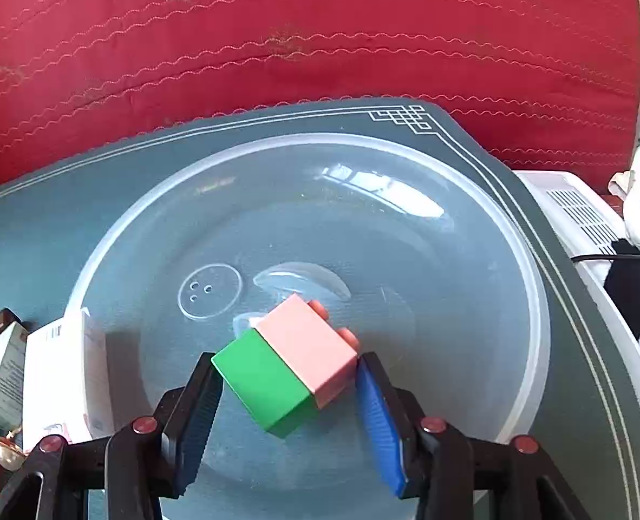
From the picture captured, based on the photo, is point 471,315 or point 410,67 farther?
point 410,67

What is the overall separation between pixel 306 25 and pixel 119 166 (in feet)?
1.12

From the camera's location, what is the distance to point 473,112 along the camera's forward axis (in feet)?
1.81

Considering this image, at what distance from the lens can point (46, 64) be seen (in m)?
0.34

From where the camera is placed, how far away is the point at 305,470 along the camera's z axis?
0.435ft

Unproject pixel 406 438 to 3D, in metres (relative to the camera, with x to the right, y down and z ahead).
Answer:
(0.022, 0.042, 0.069)

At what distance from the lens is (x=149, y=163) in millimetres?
344

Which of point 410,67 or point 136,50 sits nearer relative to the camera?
point 136,50

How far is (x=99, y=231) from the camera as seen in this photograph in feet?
0.85

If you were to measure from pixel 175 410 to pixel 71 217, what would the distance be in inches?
12.67

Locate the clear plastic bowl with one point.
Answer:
(484, 209)

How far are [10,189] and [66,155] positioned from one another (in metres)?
0.12

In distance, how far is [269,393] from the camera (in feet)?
0.32

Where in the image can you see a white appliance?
(626,341)

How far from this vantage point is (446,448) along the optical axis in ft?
0.21

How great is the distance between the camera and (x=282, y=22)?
0.41 m

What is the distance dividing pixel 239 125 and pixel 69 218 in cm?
23.3

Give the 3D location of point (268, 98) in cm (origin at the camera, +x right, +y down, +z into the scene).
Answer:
(-7.5, -25.5, 47.8)

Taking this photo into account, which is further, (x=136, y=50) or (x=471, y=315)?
(x=136, y=50)
